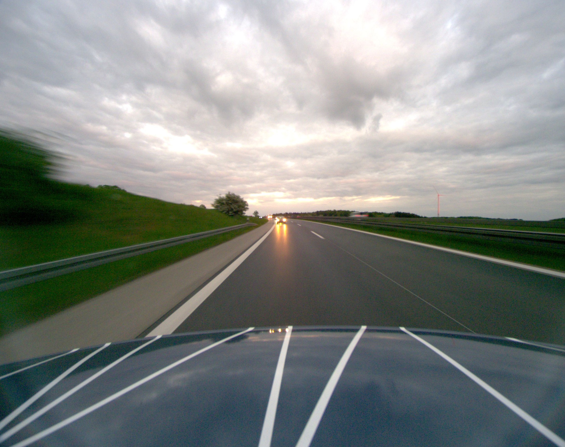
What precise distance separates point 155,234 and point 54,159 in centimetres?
632

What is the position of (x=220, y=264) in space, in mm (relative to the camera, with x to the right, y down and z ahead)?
(-2118, 1415, 7690)

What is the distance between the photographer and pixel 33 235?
8.12m

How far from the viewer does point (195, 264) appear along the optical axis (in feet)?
25.6

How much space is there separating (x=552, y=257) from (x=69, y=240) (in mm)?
16464

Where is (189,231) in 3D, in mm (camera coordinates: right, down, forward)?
(-6882, 586, 16564)

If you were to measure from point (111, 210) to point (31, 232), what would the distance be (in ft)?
18.5

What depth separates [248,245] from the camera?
41.0 feet

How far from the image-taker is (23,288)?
3774mm

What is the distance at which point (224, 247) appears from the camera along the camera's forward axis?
12.0 metres

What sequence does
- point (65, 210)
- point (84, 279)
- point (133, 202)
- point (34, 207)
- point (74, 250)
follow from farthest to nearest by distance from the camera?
point (133, 202)
point (65, 210)
point (34, 207)
point (74, 250)
point (84, 279)

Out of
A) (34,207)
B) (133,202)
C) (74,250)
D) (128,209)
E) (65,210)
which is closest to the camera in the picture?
(74,250)

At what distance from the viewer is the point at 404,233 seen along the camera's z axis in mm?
13993

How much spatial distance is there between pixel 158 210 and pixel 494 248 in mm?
21487

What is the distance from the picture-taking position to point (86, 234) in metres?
9.93

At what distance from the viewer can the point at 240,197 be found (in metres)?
40.7

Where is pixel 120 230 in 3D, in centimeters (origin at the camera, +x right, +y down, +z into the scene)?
(-856, 34, 1201)

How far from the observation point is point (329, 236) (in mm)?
15578

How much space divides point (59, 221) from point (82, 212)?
1.35 metres

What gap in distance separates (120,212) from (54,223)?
5.09 metres

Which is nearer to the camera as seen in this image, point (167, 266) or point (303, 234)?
point (167, 266)

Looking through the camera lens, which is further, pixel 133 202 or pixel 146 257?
pixel 133 202

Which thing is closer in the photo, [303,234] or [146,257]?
[146,257]
